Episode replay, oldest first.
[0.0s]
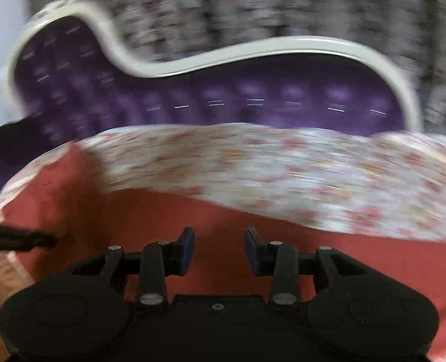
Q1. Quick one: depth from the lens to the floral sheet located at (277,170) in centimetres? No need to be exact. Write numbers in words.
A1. Thirty-six centimetres.

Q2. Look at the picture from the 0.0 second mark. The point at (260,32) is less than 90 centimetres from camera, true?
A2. Yes.

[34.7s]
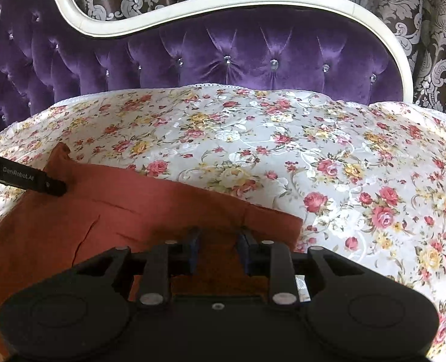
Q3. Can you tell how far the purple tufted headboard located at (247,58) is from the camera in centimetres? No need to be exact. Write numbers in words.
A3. Thirty-eight centimetres.

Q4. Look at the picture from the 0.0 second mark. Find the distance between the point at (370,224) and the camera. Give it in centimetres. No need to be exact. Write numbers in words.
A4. Twenty-three centimetres.

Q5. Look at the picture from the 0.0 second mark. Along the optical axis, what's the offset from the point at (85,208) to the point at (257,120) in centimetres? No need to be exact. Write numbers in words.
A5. Twenty centimetres.

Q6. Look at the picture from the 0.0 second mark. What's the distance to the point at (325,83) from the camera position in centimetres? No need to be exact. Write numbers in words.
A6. Forty-two centimetres.

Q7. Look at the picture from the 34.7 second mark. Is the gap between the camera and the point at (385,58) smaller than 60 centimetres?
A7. Yes.

